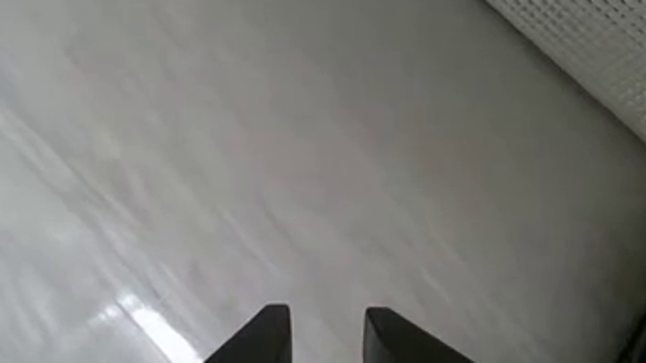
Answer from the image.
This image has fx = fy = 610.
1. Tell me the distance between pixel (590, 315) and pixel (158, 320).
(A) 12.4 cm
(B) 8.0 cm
A
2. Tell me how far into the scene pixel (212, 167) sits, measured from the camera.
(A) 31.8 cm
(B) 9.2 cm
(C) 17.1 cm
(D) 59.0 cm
C
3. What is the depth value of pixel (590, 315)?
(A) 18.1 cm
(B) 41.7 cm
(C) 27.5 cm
A
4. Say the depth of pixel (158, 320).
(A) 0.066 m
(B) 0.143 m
B
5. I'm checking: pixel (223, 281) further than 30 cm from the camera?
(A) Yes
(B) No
B
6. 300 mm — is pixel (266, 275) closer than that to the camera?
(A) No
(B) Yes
B
